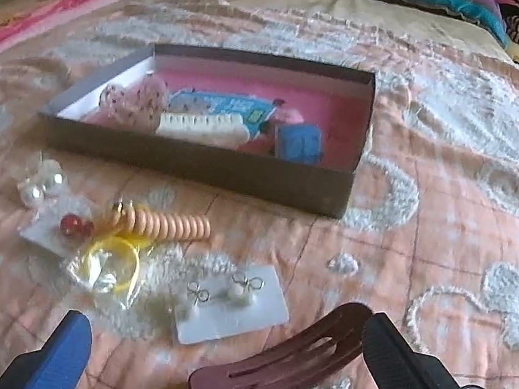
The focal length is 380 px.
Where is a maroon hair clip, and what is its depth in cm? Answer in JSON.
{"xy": [279, 367], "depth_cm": 18.7}
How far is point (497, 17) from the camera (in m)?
0.876
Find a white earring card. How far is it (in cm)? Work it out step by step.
Location: (230, 305)
Edges: (175, 316), (282, 291)
Size in the image = √((282 - 175)² + (316 - 291)²) = 110 px
True size ≈ 6.5 cm
Depth = focal length × true size / size in the image = 380 × 6.5 / 110 = 22.5 cm
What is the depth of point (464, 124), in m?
0.389
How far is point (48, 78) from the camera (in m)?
0.485
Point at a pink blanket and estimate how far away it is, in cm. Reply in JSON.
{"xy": [16, 30], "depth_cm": 73.8}
